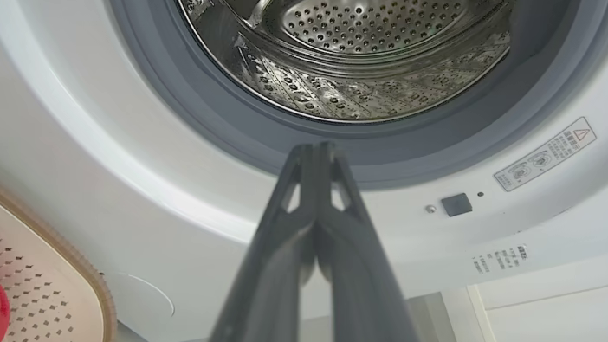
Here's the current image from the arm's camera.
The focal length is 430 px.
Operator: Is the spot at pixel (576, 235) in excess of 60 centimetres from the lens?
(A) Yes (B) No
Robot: B
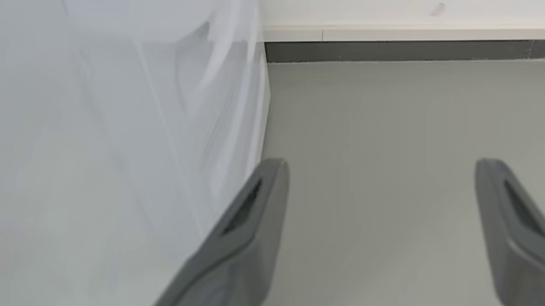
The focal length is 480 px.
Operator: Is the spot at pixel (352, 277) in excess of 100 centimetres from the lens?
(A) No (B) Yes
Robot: A
